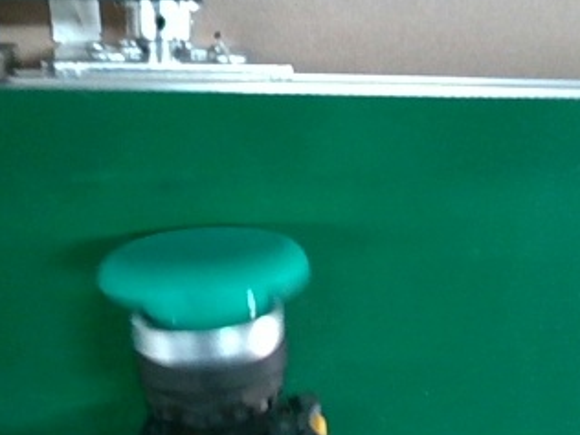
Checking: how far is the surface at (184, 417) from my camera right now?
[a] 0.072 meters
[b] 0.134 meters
[b]

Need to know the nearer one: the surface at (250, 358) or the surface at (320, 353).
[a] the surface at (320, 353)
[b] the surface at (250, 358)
[b]

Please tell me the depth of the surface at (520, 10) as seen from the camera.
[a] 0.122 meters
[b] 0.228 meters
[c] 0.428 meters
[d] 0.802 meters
[b]

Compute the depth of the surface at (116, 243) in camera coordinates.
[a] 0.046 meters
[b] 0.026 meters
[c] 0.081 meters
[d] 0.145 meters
[d]

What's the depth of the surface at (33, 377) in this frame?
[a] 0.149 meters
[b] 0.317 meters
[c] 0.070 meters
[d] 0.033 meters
[a]

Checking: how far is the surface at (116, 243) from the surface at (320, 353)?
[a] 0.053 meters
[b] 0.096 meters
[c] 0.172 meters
[a]

